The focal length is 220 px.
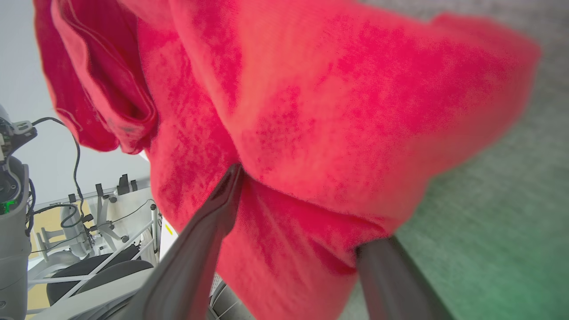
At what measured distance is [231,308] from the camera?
0.331 meters

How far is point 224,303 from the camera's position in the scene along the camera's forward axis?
343mm

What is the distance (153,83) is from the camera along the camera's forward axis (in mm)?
130
